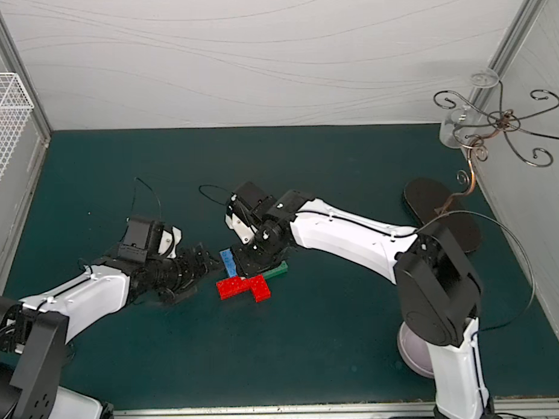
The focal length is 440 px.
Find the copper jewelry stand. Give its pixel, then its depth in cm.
(449, 217), 104.0 cm
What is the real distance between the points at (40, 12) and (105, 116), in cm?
31.8
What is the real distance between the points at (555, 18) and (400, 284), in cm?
77.8
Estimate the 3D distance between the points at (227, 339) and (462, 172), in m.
0.607
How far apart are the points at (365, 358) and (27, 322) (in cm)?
63.5
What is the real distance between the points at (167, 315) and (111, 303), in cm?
29.9
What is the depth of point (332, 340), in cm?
86.9
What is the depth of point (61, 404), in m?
0.546
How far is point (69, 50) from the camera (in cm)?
105.3
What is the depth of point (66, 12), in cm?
99.0
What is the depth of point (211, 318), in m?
0.896
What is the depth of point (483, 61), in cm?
111.6
